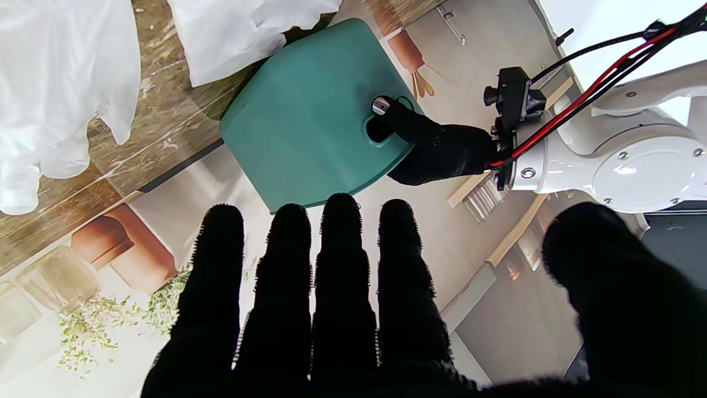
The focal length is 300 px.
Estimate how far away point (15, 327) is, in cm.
46.5
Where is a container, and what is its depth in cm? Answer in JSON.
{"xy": [309, 116], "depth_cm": 28.9}
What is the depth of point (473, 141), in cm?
28.6
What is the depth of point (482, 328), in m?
0.795
